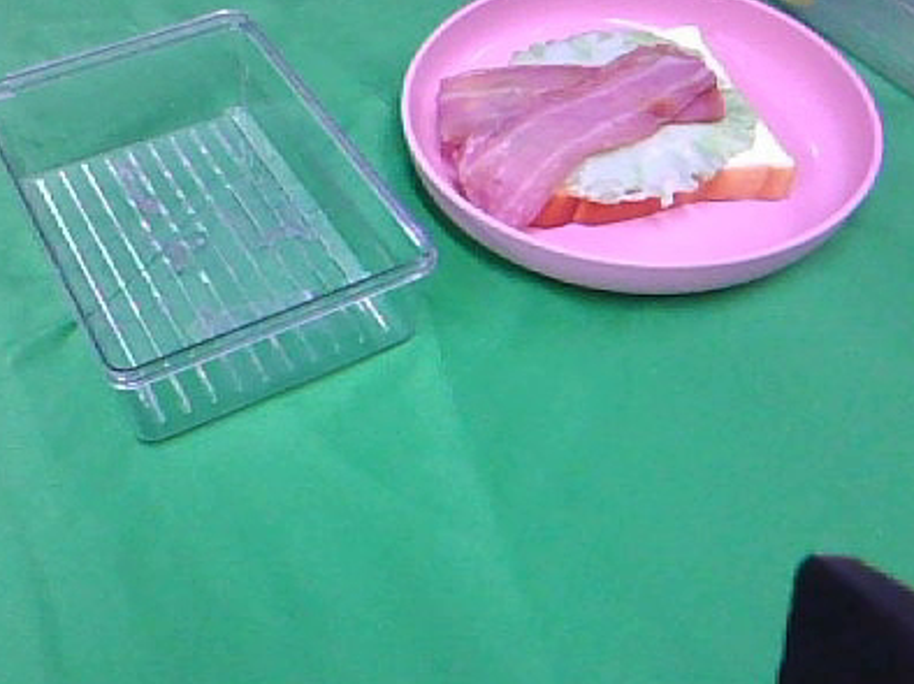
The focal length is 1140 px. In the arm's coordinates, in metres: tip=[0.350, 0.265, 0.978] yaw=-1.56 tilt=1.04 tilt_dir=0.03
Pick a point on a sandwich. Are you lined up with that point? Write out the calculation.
Sandwich: at (595, 128)
Going straight down, the gripper lands: below the picture
Offset right in the picture ≈ 0.114 m
Offset up in the picture ≈ 0.340 m
Picture right, in the arm's axes = (cos(yaw), sin(yaw)) = (cos(-1.56), sin(-1.56)) = (0.011, -1.000)
Picture up, in the arm's axes = (-sin(yaw), cos(yaw)) = (1.000, 0.011)
Move = offset right × picture right + offset up × picture up = 0.114 × (0.011, -1.000) + 0.340 × (1.000, 0.011) = (0.341, -0.110) m
New position = tip + move = (0.350, 0.265) + (0.341, -0.110) = (0.691, 0.155) m
Distance to move = √(0.341² + (-0.110)²) = 0.358 m
Lined up (within 0.02 m)? 0.358 ≥ 0.02, so no
